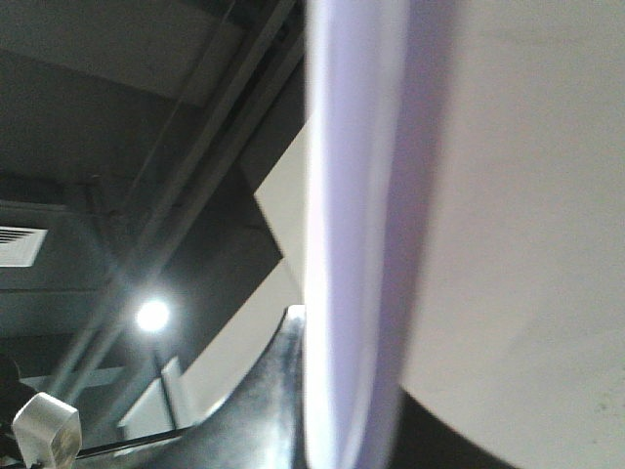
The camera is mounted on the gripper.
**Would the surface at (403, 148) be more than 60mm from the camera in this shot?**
Yes.

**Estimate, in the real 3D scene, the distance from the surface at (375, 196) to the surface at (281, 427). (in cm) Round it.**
About 7cm.

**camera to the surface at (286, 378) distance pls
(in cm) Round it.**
Estimated at 8cm.

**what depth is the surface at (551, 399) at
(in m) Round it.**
I'd estimate 0.67m.

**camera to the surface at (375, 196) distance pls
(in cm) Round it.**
12cm.

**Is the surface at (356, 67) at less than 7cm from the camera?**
No.

